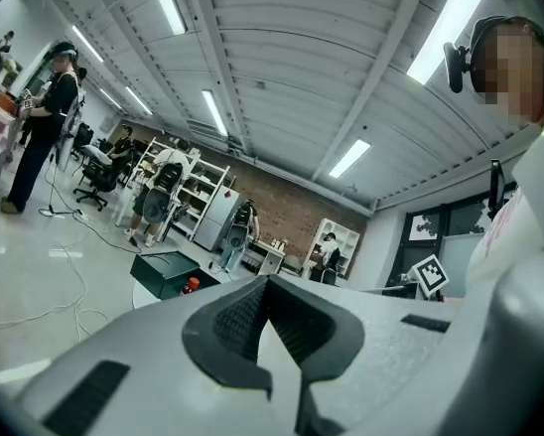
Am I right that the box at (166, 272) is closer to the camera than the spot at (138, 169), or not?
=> yes
